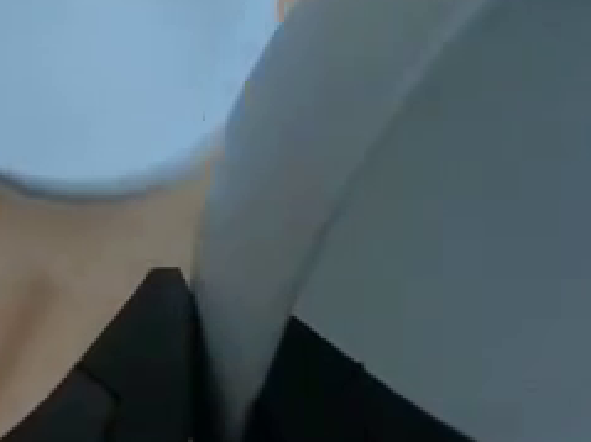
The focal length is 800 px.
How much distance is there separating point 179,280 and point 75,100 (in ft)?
0.73

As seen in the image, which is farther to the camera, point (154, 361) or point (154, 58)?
point (154, 58)

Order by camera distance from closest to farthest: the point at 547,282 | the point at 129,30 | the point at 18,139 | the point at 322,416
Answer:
1. the point at 322,416
2. the point at 547,282
3. the point at 18,139
4. the point at 129,30

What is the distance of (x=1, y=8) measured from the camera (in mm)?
300

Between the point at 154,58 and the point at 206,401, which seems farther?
the point at 154,58

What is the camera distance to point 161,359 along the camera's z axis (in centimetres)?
7.7

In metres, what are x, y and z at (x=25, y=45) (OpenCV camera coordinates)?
(-0.106, -0.070, 0.302)

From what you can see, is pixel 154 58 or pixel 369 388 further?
pixel 154 58

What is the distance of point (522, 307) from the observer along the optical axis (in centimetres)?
15.7

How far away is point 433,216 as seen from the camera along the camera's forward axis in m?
0.14

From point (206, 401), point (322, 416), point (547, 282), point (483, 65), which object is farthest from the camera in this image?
point (547, 282)

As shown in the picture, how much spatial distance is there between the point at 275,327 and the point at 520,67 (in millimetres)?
76

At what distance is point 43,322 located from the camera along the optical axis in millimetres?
355

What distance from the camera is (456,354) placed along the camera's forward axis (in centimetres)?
15.4

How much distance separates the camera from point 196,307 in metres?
0.09

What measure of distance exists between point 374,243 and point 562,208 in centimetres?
3.8

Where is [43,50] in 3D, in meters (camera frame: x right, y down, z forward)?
(-0.100, -0.068, 0.304)

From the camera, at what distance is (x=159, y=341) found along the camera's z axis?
0.08m

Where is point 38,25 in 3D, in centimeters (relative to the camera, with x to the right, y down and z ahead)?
(-10.3, -7.8, 30.5)

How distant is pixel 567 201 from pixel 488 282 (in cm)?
2.0

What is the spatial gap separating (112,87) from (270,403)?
0.26m

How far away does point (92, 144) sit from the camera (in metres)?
0.30

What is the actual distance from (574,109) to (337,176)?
0.08m
